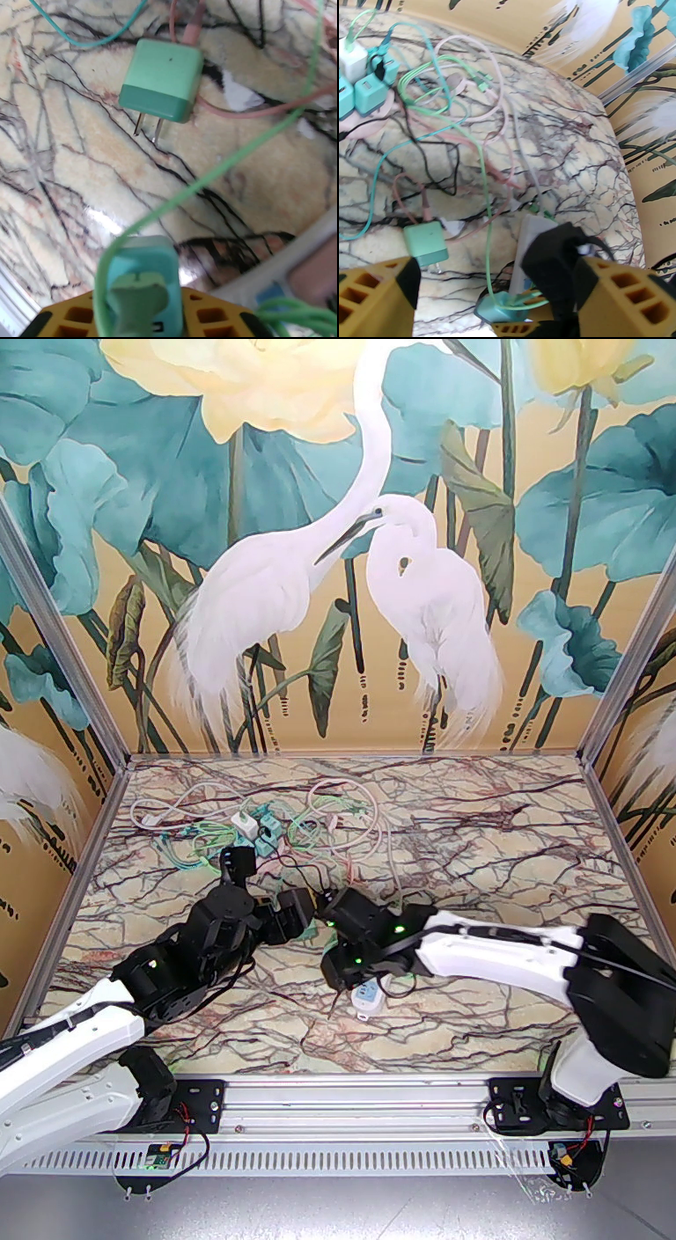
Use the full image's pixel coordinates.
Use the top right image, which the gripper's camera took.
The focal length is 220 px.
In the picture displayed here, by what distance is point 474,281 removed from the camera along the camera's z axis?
9.93 inches

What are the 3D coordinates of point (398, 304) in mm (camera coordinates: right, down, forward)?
(-42, 55, 66)

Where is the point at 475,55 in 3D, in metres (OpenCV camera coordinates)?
(-0.067, -0.248, 0.431)

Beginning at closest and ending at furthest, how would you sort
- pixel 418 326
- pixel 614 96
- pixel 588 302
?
pixel 588 302 < pixel 418 326 < pixel 614 96

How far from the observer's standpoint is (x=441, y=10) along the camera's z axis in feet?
1.310

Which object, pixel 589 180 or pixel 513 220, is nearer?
pixel 513 220

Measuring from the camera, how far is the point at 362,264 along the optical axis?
0.182 m

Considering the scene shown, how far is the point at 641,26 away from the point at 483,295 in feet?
2.629

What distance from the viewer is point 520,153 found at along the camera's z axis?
15.33 inches

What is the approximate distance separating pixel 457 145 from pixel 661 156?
67.3 cm

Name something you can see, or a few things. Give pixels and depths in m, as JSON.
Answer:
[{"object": "green plug", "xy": [425, 242], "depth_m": 0.209}]

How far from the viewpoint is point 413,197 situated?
25.1cm

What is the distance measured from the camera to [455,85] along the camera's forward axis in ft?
1.065

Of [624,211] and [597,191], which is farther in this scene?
[624,211]

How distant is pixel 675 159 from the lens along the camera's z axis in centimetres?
56.4

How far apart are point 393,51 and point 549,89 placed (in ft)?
1.300

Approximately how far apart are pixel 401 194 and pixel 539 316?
213 millimetres

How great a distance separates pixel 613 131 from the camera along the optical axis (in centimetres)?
71.9
